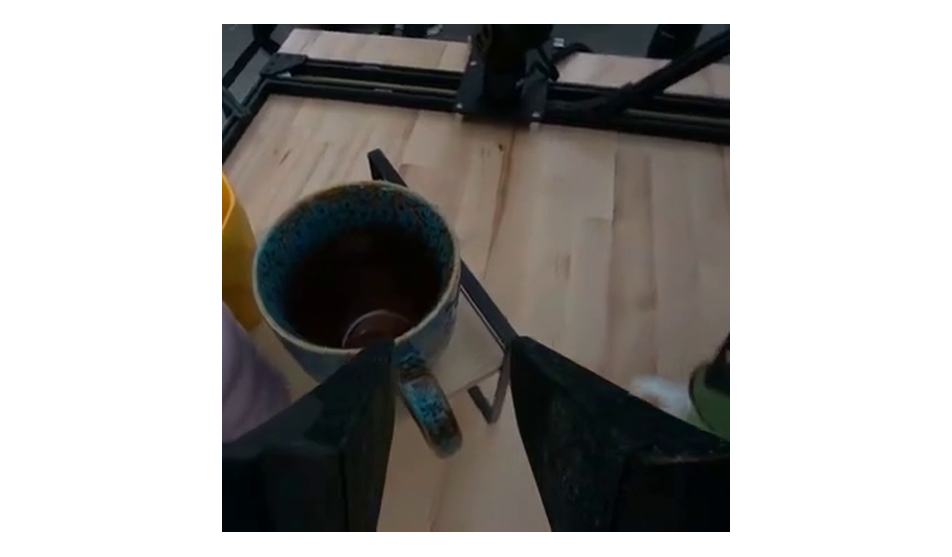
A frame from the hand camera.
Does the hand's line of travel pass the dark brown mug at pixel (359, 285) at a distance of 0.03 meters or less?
No.

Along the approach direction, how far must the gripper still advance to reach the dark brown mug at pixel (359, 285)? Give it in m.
0.159

